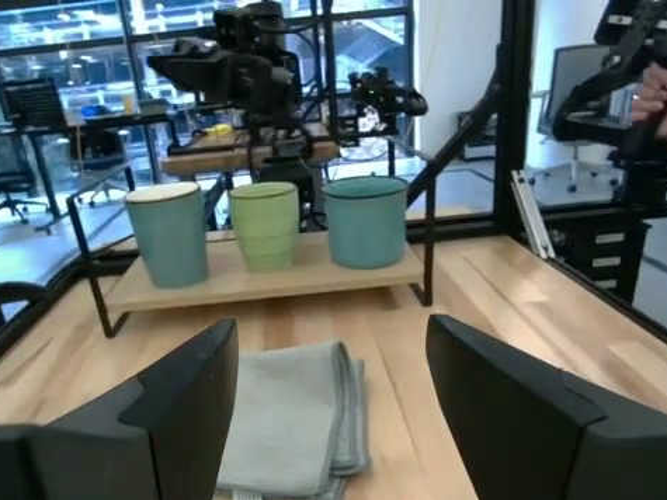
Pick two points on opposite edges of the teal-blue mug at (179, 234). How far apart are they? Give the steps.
Real size ≈ 8.2 cm
Edge pixels: (138, 242), (204, 230)
Size in pixels = sqrt((204 - 138)^2 + (242 - 230)^2) = 67 px
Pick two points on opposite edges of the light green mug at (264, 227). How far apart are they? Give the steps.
Real size ≈ 8.2 cm
Edge pixels: (233, 227), (298, 227)
Size in pixels = 298 - 233 = 65 px
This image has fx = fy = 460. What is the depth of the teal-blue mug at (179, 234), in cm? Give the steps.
Distance = focal length * real size / size in pixels = 460 * 8.2 / 67 = 56.3 cm
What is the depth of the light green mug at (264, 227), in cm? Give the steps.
Distance = focal length * real size / size in pixels = 460 * 8.2 / 65 = 58.0 cm
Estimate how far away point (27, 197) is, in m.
4.571
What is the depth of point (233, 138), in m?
2.335
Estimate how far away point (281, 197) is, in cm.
55.4
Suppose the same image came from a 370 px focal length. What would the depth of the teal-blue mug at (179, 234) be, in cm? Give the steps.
Distance = focal length * real size / size in pixels = 370 * 8.2 / 67 = 45.3 cm
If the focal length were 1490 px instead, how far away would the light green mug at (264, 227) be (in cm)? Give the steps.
Distance = focal length * real size / size in pixels = 1490 * 8.2 / 65 = 188.0 cm
